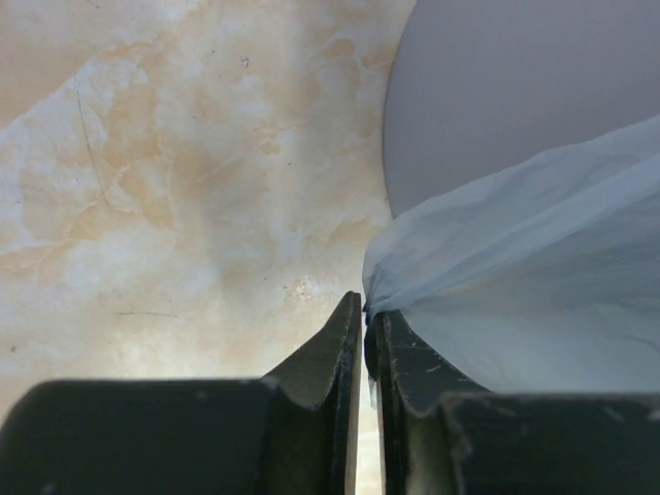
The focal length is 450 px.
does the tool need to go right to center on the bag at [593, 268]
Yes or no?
yes

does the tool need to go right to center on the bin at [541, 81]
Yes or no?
yes

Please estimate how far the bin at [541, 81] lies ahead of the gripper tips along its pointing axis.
3.3 inches

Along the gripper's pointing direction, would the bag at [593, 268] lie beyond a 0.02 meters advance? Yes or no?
yes

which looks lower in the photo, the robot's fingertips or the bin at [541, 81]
the robot's fingertips

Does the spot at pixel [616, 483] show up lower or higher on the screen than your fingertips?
lower

